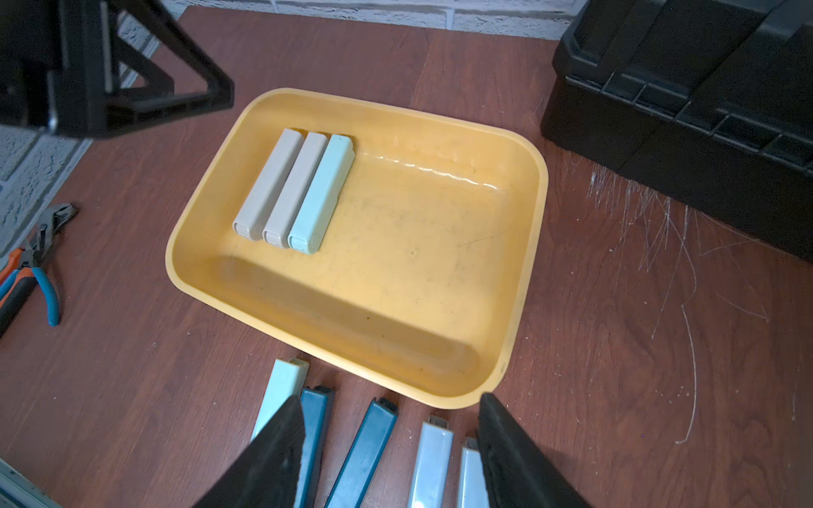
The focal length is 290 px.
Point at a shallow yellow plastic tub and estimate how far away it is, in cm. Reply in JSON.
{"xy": [402, 304], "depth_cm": 31.3}
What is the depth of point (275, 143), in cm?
39.0
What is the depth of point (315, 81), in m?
0.444
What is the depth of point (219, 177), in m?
0.337
